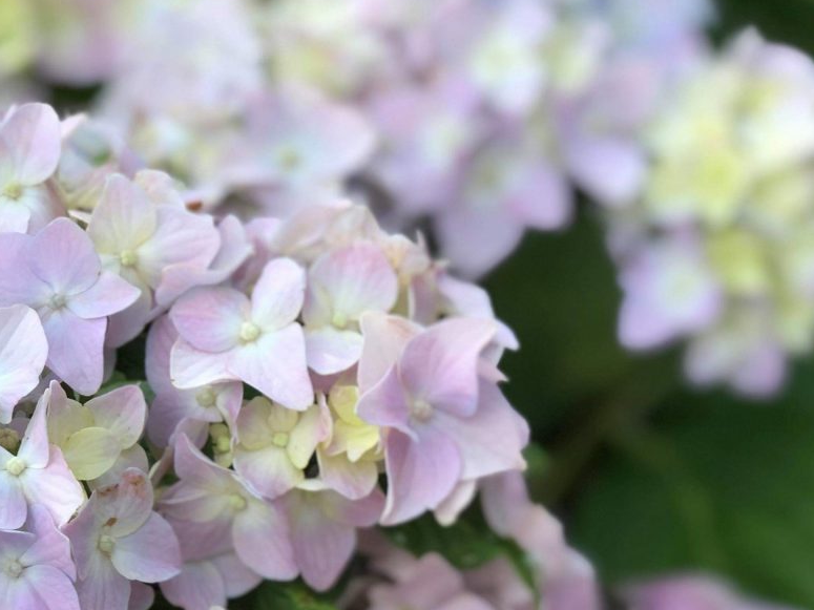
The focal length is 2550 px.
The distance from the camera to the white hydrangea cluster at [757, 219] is 70.5 centimetres.
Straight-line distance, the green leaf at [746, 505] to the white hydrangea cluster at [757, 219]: 10.0 centimetres.
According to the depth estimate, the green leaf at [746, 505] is 77.0 centimetres from the camera.
